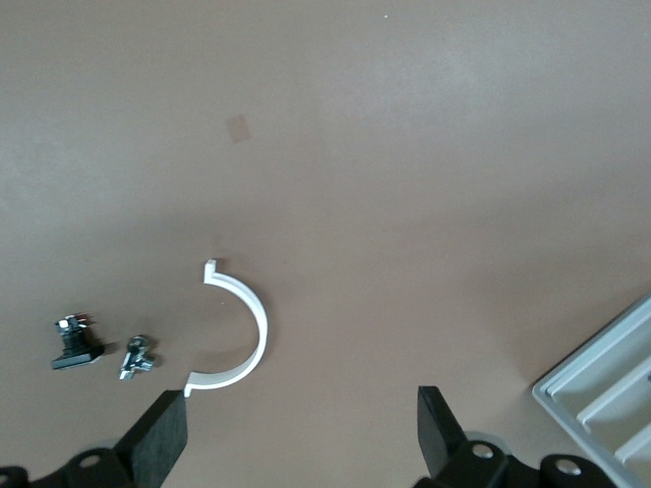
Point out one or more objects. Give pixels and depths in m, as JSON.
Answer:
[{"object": "button", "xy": [76, 343], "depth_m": 0.507}]

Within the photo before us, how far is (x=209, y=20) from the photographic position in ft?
1.448

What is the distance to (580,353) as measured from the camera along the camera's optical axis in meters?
0.578

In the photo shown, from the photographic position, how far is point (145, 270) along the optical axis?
50.8 centimetres

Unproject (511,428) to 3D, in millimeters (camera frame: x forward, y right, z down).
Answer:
(618, 288, 285)

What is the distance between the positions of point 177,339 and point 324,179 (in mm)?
294

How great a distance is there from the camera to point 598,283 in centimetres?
56.4

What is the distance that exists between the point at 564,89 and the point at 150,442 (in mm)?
572

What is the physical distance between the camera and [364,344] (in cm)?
55.9

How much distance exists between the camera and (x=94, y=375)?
539 mm

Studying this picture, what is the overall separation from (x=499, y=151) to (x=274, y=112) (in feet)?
0.952

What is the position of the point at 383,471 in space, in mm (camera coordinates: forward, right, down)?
(619, 87, 353)

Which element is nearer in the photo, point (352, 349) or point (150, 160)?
point (150, 160)

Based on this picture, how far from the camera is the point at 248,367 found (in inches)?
20.90

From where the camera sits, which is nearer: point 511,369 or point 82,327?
point 82,327

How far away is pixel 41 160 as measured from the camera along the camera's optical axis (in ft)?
1.524

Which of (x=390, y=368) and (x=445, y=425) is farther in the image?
(x=390, y=368)
